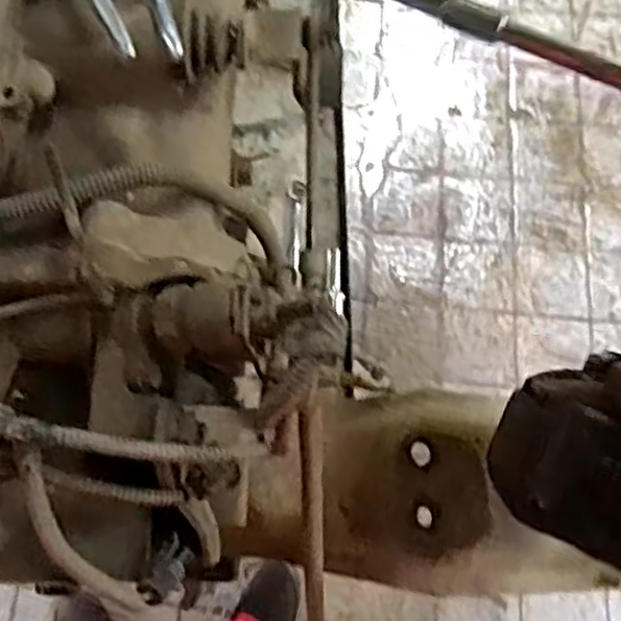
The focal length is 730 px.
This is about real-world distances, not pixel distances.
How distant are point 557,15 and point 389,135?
0.540 meters

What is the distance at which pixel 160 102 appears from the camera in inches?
13.36

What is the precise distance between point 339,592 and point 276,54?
3.950 feet

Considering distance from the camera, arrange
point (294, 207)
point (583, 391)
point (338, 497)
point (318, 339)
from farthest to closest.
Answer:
point (294, 207) > point (338, 497) > point (583, 391) > point (318, 339)

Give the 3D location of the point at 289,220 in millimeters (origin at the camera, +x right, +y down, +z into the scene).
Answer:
(-20, -85, 677)

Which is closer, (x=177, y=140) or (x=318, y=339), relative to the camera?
(x=318, y=339)

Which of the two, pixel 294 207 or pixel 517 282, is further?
pixel 517 282

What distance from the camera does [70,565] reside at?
29.7cm

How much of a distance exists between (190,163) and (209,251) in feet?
0.147

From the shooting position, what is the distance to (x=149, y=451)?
0.296 m

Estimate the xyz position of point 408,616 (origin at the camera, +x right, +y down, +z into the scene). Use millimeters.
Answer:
(172, 545, 1393)

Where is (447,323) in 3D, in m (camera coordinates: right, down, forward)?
(0.280, 0.021, 1.546)

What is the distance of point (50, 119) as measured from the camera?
0.340 meters

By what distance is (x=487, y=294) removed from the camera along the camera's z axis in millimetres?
1563

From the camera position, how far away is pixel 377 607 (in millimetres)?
1394

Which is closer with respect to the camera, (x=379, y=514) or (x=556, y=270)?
(x=379, y=514)

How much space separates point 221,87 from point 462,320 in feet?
4.121

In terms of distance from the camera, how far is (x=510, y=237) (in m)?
1.597

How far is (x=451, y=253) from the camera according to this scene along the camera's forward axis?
5.170ft

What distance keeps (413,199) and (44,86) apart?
1351 millimetres

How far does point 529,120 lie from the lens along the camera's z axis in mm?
1676

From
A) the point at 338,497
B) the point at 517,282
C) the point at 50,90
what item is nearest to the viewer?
the point at 50,90

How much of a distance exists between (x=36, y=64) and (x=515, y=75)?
61.32 inches
